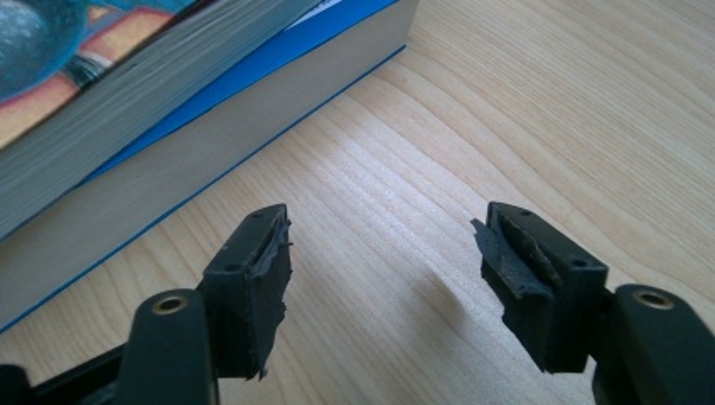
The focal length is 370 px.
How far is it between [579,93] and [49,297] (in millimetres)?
213

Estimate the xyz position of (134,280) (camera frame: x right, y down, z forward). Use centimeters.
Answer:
(-6.6, 2.3, 10.8)

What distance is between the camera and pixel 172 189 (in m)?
0.11

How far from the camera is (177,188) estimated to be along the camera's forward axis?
11.4cm

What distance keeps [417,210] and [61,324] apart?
0.365ft

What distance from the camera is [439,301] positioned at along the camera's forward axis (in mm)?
115

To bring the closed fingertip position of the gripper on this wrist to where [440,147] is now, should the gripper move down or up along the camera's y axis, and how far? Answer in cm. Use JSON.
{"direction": "up", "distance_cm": 2.8}

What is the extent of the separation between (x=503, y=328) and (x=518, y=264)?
1.71 inches

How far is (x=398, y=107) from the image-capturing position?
15.1 centimetres

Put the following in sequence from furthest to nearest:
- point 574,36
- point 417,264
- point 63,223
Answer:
1. point 574,36
2. point 417,264
3. point 63,223

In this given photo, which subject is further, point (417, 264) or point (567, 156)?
point (567, 156)

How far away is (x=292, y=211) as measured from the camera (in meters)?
0.12

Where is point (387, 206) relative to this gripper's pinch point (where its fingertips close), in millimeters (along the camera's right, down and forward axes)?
(2, -5, 16)

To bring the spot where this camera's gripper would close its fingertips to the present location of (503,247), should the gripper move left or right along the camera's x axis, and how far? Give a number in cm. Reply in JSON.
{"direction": "right", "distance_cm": 2.6}

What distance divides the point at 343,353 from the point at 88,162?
8.1cm

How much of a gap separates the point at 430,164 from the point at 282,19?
71 mm

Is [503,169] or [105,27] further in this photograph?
[503,169]

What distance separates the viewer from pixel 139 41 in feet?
0.26

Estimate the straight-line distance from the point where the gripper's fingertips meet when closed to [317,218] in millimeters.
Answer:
25

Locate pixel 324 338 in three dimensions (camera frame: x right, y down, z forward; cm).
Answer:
(-0.9, 3.9, 10.6)

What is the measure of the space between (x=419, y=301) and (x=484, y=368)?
0.087 feet

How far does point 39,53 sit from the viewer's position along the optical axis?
0.08m

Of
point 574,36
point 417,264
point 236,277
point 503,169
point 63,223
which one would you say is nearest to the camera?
point 236,277

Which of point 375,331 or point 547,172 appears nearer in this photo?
point 375,331

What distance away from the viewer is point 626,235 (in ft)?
0.44

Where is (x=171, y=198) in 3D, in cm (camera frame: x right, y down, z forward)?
(-5.8, -0.1, 11.5)

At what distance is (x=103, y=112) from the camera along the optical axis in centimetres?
8.0
